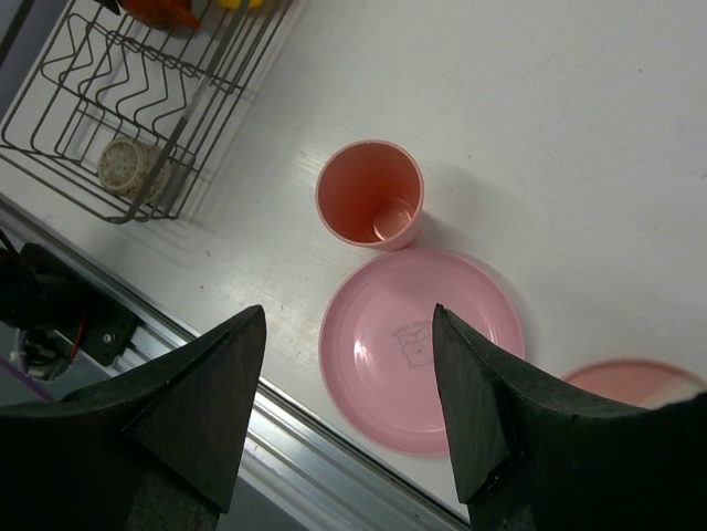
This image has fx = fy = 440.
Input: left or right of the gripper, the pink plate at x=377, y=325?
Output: right
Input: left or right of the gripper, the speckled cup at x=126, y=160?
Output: left
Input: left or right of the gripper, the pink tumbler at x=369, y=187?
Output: right
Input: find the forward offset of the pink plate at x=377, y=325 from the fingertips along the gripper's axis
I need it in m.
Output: 0.161 m
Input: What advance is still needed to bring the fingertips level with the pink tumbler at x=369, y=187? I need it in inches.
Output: 9.5 in
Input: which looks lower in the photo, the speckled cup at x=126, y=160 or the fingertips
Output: the fingertips
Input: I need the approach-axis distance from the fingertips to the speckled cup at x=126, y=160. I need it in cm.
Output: 30.8 cm
